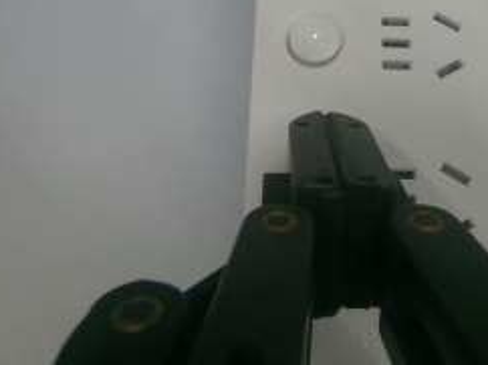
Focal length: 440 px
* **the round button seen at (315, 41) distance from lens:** 12.5 cm
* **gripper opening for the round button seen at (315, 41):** 1.5 cm
